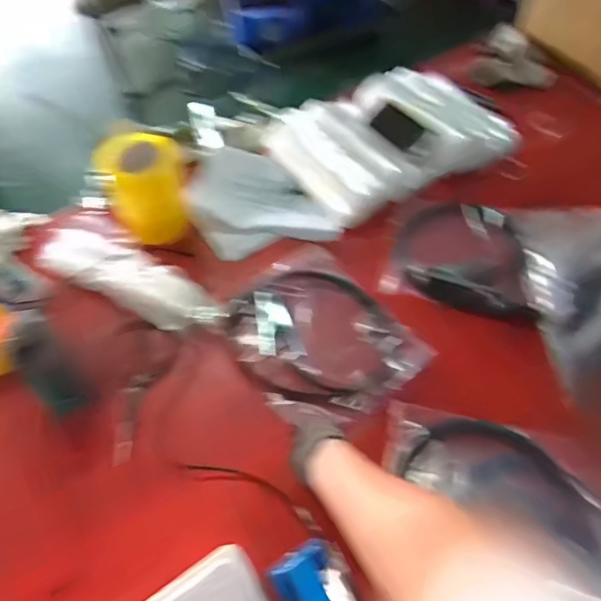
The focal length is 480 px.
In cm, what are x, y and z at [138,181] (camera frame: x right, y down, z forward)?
(-26.9, -19.7, 79.7)

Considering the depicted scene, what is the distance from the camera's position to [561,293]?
74.0 cm

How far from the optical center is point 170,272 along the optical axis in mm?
803

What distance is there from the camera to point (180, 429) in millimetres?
688

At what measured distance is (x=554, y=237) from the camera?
0.875 meters

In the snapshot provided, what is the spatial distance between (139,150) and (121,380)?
365mm

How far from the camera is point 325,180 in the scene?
2.909ft

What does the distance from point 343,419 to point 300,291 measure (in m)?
0.231

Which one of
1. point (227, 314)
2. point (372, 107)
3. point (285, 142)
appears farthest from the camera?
point (372, 107)

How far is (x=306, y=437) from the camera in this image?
0.573 m

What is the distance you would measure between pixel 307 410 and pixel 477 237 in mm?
454

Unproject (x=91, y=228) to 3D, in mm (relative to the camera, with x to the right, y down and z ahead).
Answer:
(-362, -125, 832)

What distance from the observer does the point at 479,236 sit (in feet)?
2.834

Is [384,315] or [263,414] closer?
[263,414]

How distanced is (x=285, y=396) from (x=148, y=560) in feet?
0.907

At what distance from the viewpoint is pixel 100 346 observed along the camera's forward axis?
72.0cm

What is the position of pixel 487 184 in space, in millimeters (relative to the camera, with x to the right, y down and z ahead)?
(419, -259, 1075)

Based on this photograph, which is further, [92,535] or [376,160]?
[376,160]

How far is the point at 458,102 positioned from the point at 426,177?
272 millimetres

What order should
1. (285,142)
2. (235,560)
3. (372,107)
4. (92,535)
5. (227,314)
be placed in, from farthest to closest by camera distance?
(372,107)
(285,142)
(227,314)
(92,535)
(235,560)

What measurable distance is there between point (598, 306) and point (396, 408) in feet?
1.307

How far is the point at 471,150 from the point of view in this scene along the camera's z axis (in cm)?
106.5

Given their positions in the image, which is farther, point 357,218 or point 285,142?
point 285,142
